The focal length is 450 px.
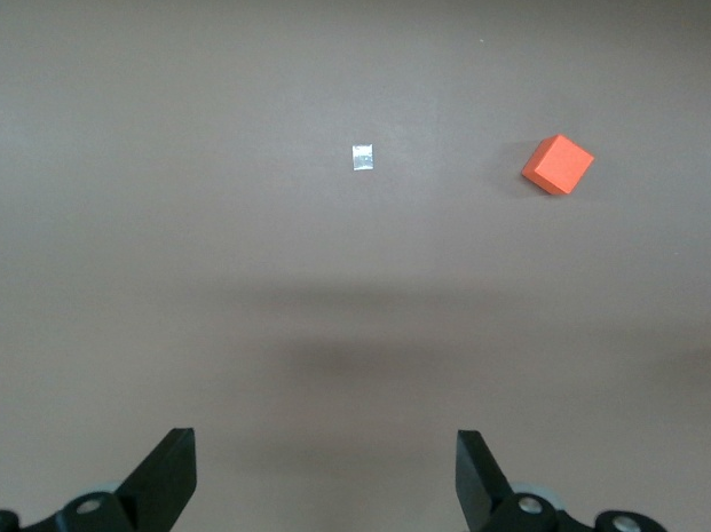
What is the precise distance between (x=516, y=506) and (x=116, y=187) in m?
0.601

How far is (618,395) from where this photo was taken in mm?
585

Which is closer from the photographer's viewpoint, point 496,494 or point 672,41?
point 496,494

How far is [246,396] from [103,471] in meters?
0.246

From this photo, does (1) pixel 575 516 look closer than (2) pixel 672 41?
No

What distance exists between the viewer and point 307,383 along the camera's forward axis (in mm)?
598

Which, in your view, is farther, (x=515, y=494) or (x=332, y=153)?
(x=332, y=153)

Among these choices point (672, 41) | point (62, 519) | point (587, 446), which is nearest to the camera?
point (62, 519)

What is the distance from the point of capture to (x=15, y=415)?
24.48 inches

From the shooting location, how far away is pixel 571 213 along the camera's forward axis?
1.815 ft

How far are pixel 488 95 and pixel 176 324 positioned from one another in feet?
1.621

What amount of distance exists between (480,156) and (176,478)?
0.504m

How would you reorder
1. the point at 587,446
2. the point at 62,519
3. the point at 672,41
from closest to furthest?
the point at 62,519 → the point at 672,41 → the point at 587,446

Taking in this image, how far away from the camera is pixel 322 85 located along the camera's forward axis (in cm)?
54.1

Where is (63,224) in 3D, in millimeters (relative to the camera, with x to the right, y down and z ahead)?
(-384, -54, 578)

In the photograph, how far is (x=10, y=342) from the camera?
1.988 ft

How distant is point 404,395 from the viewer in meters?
0.596

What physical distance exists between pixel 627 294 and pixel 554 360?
4.93 inches

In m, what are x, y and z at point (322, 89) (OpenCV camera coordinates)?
(-0.040, -0.215, 0.542)

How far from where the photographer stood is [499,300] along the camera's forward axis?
0.572 meters

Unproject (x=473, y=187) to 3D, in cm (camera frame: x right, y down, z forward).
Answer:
(14.7, -9.8, 55.3)

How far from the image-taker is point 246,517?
0.632 m

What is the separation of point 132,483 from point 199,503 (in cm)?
61.5
